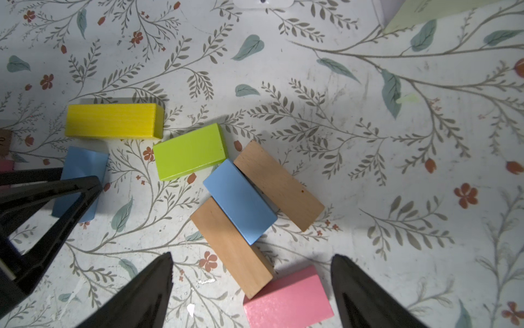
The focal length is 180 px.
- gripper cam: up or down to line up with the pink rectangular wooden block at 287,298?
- Looks like down.
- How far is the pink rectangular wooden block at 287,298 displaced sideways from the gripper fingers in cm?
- 2.4 cm right or so.
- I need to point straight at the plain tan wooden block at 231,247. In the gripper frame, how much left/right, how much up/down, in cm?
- It's 1.9 cm left and 3.4 cm down.
